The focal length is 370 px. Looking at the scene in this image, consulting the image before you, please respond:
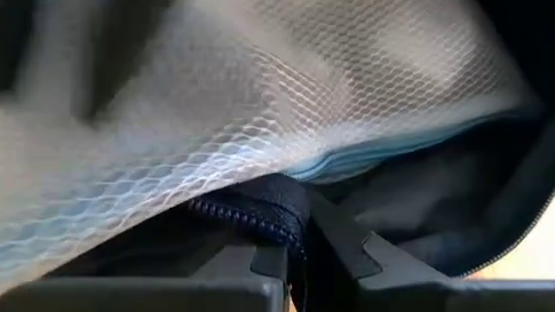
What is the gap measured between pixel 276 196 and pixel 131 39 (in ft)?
0.154

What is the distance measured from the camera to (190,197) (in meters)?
0.080

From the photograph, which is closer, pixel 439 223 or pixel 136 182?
pixel 136 182

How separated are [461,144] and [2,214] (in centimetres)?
14.6

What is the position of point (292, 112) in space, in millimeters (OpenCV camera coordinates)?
(4, -12, 99)

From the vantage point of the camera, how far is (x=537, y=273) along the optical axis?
0.641ft

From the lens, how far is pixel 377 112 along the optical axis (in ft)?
0.374

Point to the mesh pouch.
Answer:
(237, 105)

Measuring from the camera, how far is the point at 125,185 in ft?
0.259

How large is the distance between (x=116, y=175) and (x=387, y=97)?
8.2 centimetres

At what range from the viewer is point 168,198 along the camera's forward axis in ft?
0.257

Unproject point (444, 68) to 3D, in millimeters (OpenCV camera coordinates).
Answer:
(57, -30, 127)

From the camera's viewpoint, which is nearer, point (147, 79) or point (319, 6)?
point (147, 79)

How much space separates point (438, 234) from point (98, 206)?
0.108m

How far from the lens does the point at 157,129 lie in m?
0.087

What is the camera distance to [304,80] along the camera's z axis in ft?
0.349

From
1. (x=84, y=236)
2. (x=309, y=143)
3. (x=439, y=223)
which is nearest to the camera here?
(x=84, y=236)

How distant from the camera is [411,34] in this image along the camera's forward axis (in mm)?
126
